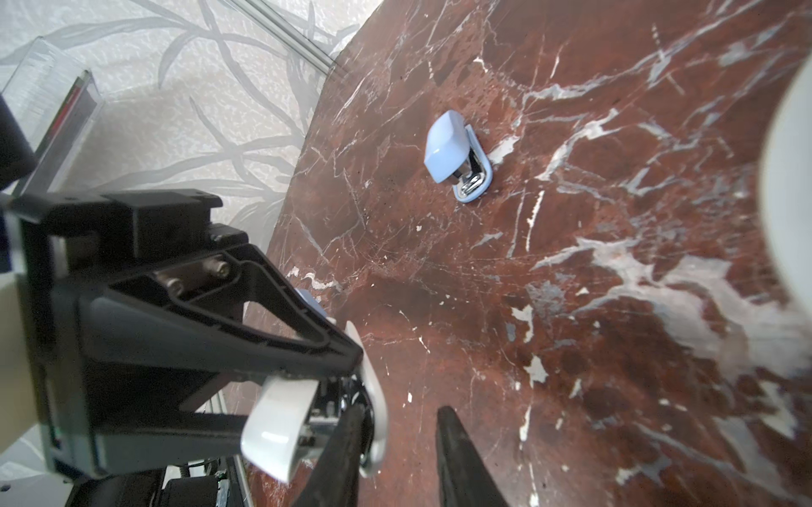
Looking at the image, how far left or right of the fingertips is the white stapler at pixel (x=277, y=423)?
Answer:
3.4 cm left
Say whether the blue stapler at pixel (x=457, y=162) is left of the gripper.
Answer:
no
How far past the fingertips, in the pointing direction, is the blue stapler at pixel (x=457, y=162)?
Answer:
11.1 cm
